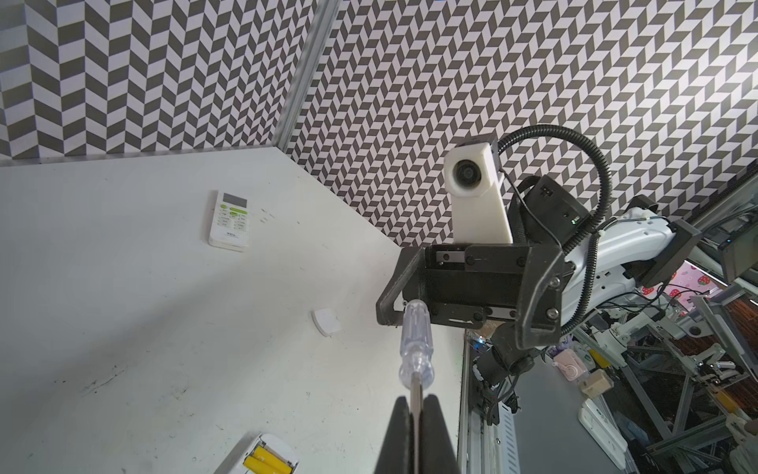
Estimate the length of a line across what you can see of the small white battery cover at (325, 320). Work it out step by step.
True size ≈ 4.7 cm
Opposite edges: (319, 308), (332, 334)
Size in pixels = √((332 - 319)² + (334 - 308)²) = 29 px
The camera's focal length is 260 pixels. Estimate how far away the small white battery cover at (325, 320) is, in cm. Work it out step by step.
Depth = focal length × true size / size in pixels = 260 × 4.7 / 29 = 42.1 cm
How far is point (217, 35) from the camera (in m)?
0.479
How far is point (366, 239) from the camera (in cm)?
70.8
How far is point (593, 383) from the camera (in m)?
0.828
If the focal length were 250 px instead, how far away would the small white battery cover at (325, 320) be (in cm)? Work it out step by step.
Depth = focal length × true size / size in pixels = 250 × 4.7 / 29 = 40.5 cm
